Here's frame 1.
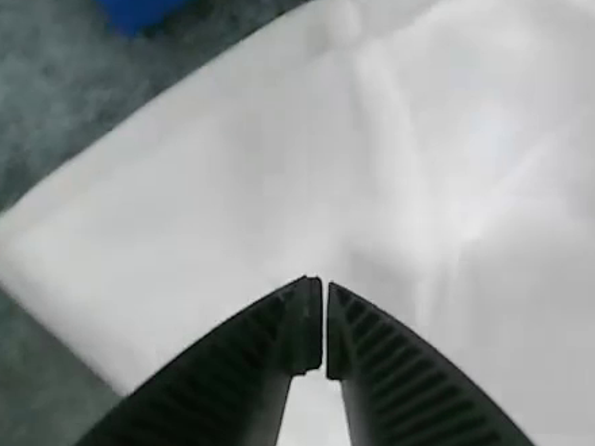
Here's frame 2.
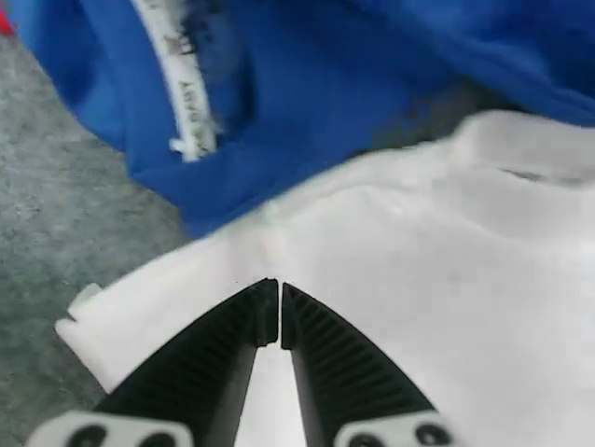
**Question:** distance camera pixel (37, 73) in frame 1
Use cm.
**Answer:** 14.0 cm, roughly.

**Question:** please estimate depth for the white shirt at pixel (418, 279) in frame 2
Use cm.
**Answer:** That's 16.0 cm.

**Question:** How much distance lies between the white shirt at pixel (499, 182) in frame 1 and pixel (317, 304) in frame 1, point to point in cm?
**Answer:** 5.6 cm

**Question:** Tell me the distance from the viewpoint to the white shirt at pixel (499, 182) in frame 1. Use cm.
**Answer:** It's roughly 14.4 cm from the lens.

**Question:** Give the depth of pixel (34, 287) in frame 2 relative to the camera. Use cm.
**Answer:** The camera is 16.1 cm from pixel (34, 287) in frame 2.

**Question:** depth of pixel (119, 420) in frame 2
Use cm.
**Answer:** It's about 7.4 cm away.

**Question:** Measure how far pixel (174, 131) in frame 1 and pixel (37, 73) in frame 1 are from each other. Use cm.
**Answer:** Around 3.1 cm.

